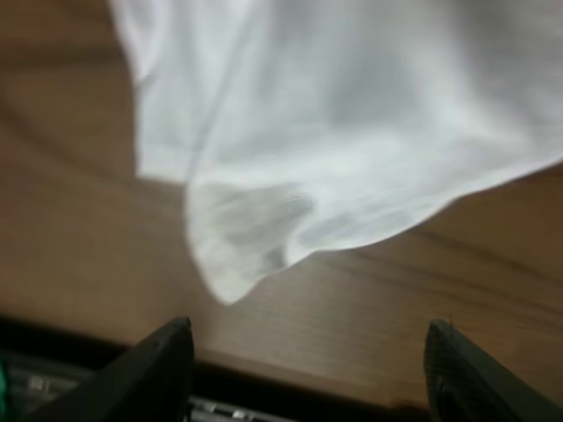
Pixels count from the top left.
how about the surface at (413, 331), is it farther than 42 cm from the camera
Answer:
No
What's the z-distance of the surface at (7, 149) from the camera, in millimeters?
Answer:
Approx. 203 mm
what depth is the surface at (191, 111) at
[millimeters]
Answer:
Approx. 175 mm
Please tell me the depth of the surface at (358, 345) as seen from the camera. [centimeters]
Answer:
Approx. 23.1 cm
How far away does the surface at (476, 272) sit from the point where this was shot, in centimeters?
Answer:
Approx. 19.1 cm
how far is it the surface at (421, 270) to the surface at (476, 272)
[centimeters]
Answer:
Approx. 2.8 cm
